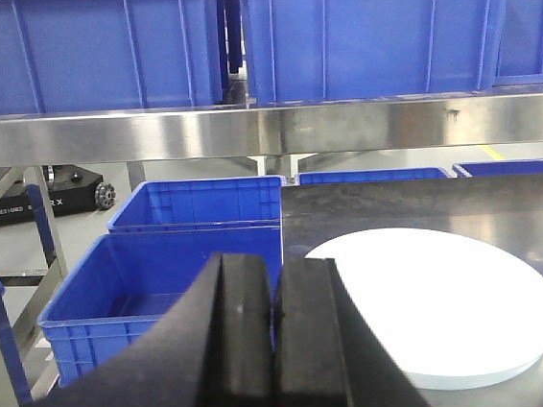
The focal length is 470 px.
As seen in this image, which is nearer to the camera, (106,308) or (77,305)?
(77,305)

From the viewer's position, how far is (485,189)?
556mm

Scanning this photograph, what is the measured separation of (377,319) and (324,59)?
35.5 cm

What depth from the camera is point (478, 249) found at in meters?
0.405

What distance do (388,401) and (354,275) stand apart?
1.078 ft

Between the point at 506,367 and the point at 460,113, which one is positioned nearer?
the point at 506,367

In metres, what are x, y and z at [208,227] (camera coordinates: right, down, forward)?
(-0.151, 0.059, 1.132)

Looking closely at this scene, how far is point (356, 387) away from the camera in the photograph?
0.240ft

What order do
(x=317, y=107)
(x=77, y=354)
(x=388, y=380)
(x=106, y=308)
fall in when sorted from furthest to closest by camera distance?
(x=106, y=308), (x=77, y=354), (x=317, y=107), (x=388, y=380)

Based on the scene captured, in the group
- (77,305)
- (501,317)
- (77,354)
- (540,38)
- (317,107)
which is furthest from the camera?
(77,305)

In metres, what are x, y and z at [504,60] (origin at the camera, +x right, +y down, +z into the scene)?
(0.335, -0.206, 0.688)

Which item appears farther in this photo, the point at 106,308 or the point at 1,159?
the point at 106,308

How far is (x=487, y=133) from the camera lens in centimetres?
58.4

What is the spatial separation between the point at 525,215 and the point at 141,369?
1.662 ft

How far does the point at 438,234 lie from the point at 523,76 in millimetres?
401

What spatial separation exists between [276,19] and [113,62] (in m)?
0.208

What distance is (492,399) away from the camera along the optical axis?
0.940 feet

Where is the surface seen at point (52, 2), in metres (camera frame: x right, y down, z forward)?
(-0.258, -0.237, 0.545)

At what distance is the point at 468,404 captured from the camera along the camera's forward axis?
0.943 ft

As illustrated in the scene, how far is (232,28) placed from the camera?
2.383 feet

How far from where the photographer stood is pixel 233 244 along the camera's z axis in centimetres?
112.5

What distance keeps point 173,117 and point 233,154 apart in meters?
0.087

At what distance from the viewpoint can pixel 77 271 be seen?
3.185 ft
